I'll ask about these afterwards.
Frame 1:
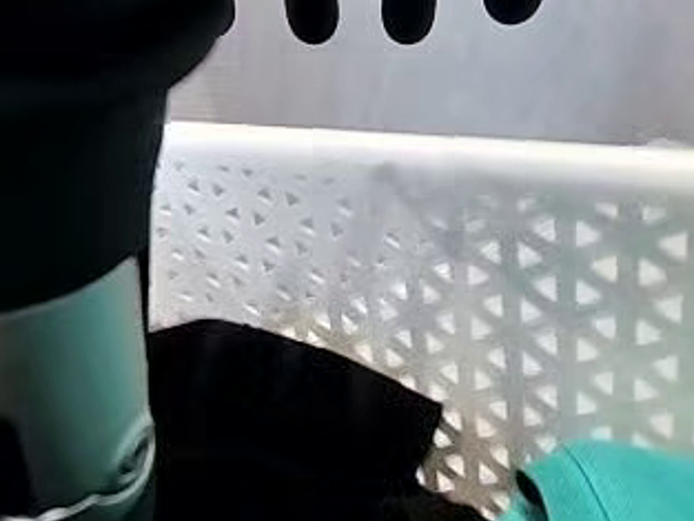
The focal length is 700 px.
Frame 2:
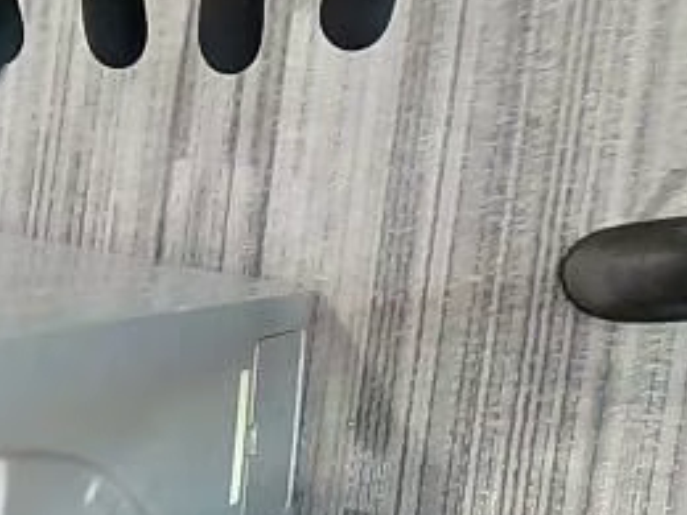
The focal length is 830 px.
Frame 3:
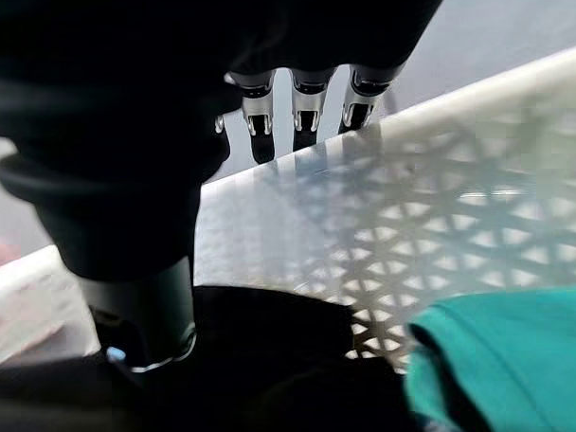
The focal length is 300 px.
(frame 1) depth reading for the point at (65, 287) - 64 millimeters
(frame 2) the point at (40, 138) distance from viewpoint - 709 millimeters
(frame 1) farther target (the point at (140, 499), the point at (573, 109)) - The point at (573, 109)
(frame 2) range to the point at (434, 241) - 630 millimeters
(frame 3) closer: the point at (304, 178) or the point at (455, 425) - The point at (455, 425)
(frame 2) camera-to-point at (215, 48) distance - 202 millimeters
